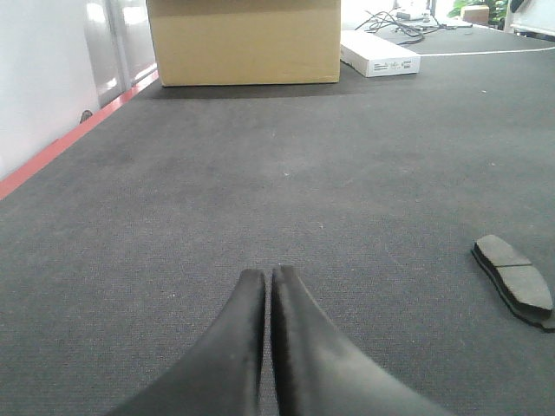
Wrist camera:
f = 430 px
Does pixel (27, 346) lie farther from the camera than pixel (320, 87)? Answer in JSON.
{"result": false}

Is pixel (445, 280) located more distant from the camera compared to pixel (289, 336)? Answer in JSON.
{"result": true}

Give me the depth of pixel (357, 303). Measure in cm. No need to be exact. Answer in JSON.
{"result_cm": 35}

